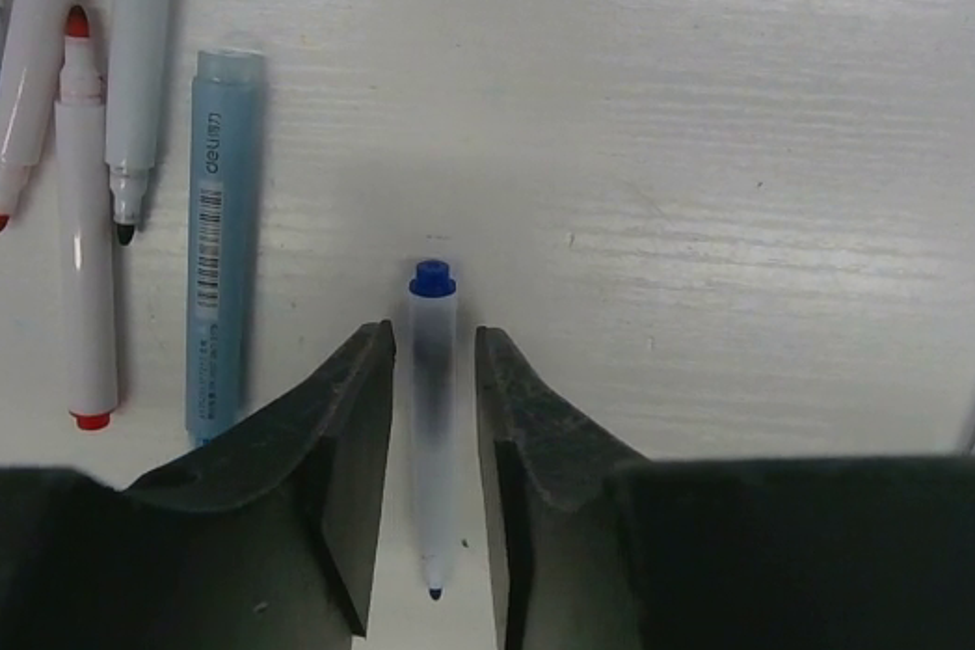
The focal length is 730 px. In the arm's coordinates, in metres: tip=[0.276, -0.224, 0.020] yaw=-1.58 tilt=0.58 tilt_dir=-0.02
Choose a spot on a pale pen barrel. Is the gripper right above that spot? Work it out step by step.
Pale pen barrel: pixel (436, 447)
Spot straight below the gripper: (433, 330)
Error right in the image ≈ 0.000 m
Error up in the image ≈ -0.031 m
Image right, in the arm's axes = (cos(yaw), sin(yaw)) = (cos(-1.58), sin(-1.58)) = (-0.009, -1.000)
Image up, in the arm's axes = (-sin(yaw), cos(yaw)) = (1.000, -0.009)
Move = error right · image right + error up · image up = 0.000 · (-0.009, -1.000) + (-0.031) · (1.000, -0.009) = (-0.031, 0.000) m
Target = tip + move = (0.276, -0.224) + (-0.031, 0.000) = (0.245, -0.224) m
Length of the move = √((-0.031)² + 0.000²) = 0.031 m
Lined up (within 0.02 m)? 0.031 ≥ 0.02, so no
